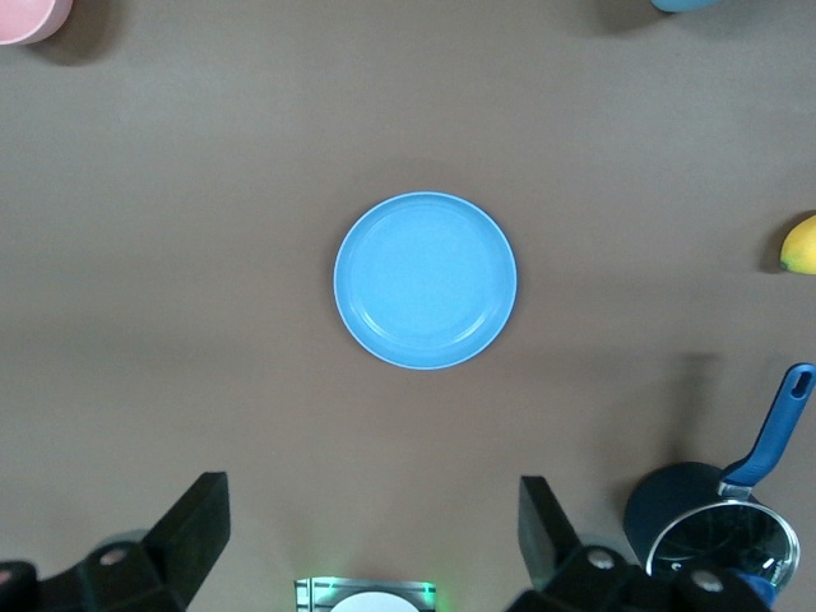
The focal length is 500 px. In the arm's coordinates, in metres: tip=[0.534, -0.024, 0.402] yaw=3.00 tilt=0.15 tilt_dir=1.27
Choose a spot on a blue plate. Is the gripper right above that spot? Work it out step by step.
Blue plate: pixel (426, 281)
Spot straight below the gripper: (405, 269)
Gap right in the image: about 0.023 m
Gap up in the image: about -0.013 m
Image right, in the arm's axes = (cos(yaw), sin(yaw)) = (cos(3.00), sin(3.00)) = (-0.990, 0.141)
Image up, in the arm's axes = (-sin(yaw), cos(yaw)) = (-0.141, -0.990)
Move = gap right * image right + gap up * image up = 0.023 * (-0.990, 0.141) + (-0.013) * (-0.141, -0.990) = (-0.021, 0.016) m
Target = tip + move = (0.534, -0.024) + (-0.021, 0.016) = (0.513, -0.008) m
Distance to move = sqrt((-0.021)^2 + 0.016^2) = 0.026 m
Lined up (within 0.02 m)? 0.026 >= 0.02, so no
